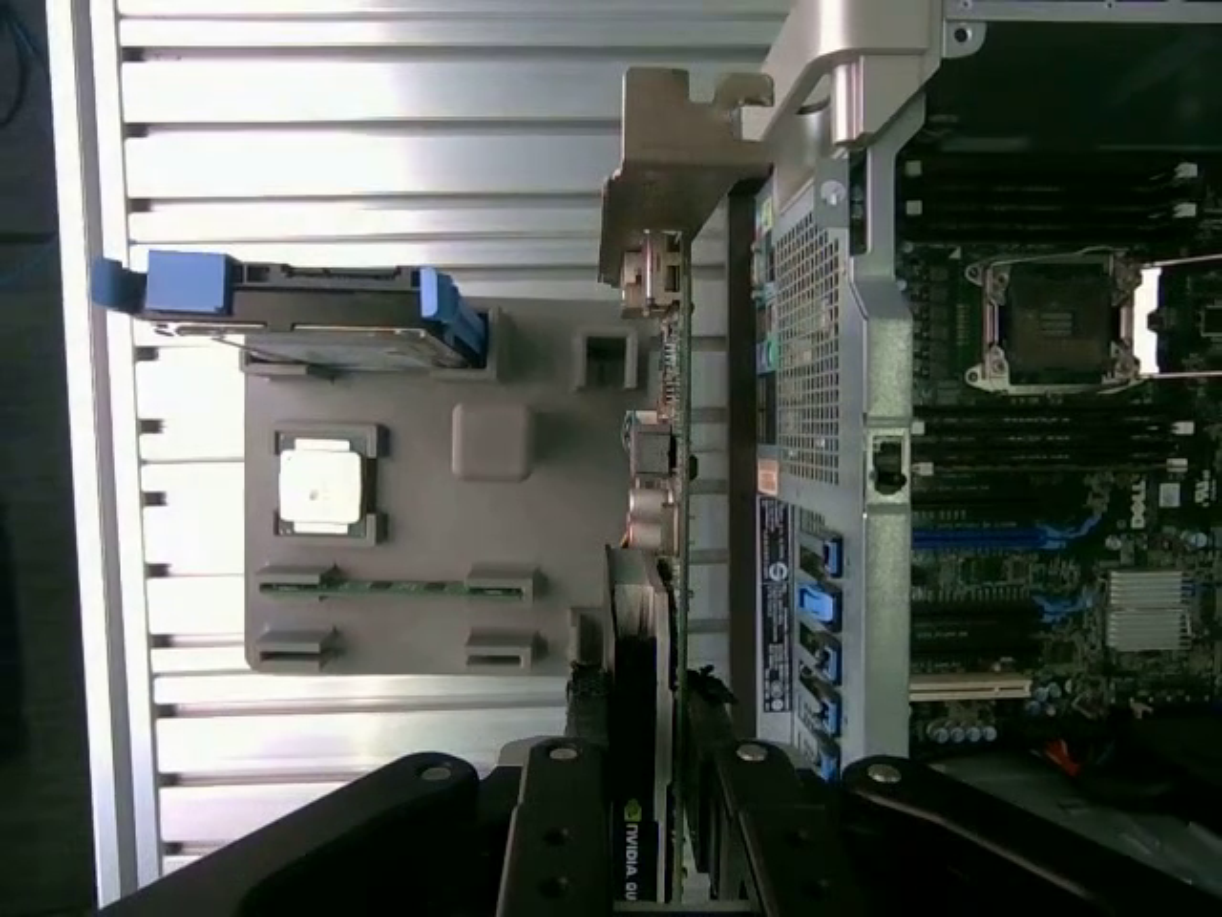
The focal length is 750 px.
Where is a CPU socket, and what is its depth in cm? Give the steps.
Position in the image: (1058, 310)
Edges: (984, 322), (1131, 322)
Apparent size = 1131 - 984 = 147 px
True size: about 8.1 cm
Depth = focal length * true size / apparent size = 750 * 8.1 / 147 = 41.3 cm
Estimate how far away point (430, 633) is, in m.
0.419
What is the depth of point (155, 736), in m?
0.428
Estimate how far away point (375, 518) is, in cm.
40.4
